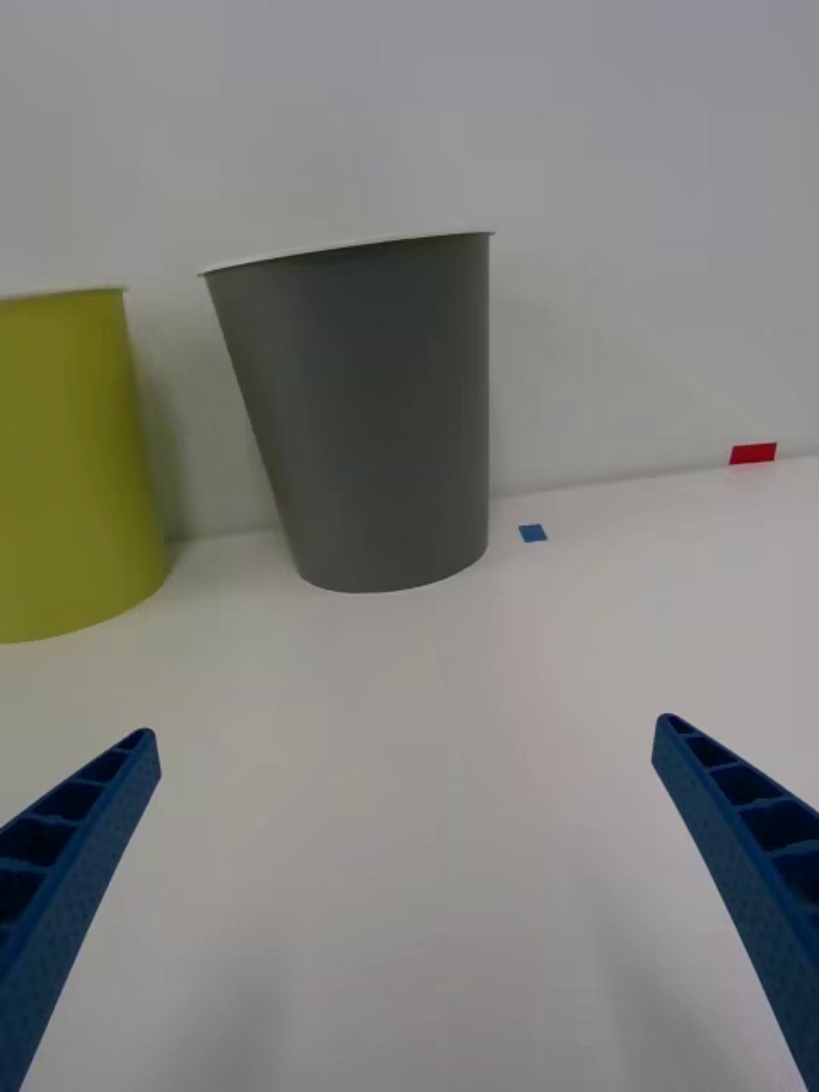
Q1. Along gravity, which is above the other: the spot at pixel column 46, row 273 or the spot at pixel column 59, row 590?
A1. The spot at pixel column 46, row 273

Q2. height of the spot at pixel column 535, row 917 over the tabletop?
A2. 0.0 centimetres

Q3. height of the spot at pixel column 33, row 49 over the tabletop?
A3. 39.8 centimetres

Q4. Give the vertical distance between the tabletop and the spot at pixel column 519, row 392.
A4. 9.6 centimetres

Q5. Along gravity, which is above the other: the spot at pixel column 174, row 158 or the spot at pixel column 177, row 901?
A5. The spot at pixel column 174, row 158

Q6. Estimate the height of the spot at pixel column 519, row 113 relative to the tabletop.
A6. 31.8 centimetres

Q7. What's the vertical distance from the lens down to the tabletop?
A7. 20.3 centimetres

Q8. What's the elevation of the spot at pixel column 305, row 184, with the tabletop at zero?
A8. 28.8 centimetres

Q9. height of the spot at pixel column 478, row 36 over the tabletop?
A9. 37.2 centimetres

